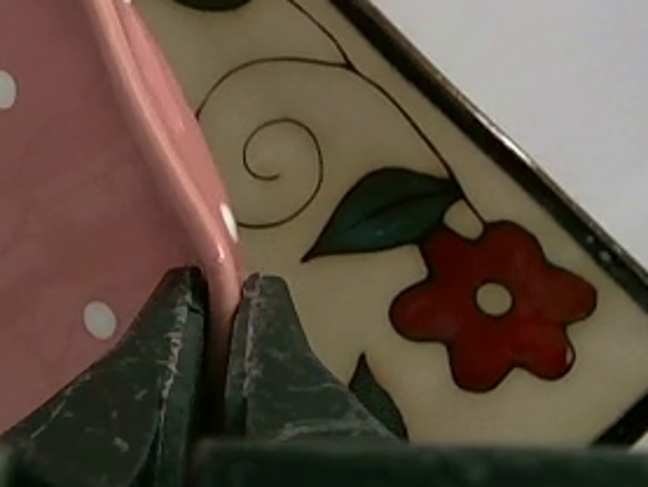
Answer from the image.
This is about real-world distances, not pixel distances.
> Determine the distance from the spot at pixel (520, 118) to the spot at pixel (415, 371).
51.4 centimetres.
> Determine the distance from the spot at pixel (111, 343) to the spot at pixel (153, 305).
4.6 centimetres.
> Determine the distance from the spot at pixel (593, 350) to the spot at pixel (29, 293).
11.3 centimetres.
